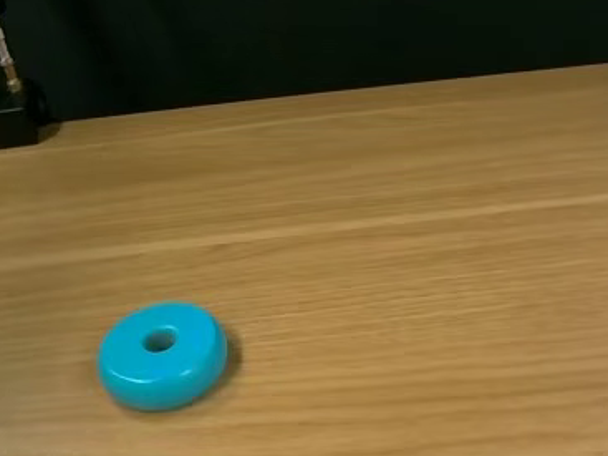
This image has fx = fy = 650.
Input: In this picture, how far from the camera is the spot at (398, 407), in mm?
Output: 289 mm
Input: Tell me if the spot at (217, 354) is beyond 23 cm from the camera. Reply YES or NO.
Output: YES
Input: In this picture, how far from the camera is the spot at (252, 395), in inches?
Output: 11.9 in
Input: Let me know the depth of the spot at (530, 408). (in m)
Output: 0.281 m
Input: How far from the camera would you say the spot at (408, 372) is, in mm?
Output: 305 mm
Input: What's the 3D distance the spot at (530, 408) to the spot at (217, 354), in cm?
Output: 14.5 cm
